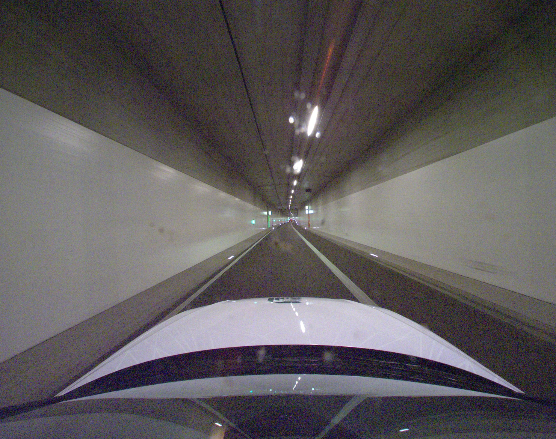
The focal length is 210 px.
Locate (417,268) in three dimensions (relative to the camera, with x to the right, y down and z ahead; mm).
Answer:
(4088, 1504, 6256)

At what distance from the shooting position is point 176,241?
6024mm

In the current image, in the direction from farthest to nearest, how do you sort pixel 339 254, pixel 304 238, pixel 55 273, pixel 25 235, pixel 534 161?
pixel 304 238, pixel 339 254, pixel 534 161, pixel 55 273, pixel 25 235

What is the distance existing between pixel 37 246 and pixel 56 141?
1449 millimetres

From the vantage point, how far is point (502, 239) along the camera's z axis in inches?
165

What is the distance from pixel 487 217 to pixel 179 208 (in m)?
7.73

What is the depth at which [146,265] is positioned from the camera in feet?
15.4

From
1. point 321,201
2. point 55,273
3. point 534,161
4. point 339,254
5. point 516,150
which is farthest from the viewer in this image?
point 321,201

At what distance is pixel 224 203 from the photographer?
1098 cm

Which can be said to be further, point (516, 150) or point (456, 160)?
point (456, 160)

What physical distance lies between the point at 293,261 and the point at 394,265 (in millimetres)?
3436

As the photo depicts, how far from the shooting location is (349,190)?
13606 millimetres

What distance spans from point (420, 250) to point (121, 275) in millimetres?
8036

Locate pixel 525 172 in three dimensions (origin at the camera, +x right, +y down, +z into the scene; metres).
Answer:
(4.39, -0.81, 3.74)

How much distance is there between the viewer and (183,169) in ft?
21.6

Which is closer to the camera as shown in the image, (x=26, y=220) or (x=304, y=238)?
(x=26, y=220)

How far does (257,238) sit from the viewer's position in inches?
686

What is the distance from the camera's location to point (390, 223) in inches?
337

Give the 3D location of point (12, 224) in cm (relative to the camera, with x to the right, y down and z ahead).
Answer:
(-313, 7, 242)

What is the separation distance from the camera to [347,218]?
1431 cm

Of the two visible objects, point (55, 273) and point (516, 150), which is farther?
point (516, 150)

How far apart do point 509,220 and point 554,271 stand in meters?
1.04

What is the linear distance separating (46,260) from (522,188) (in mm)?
7644
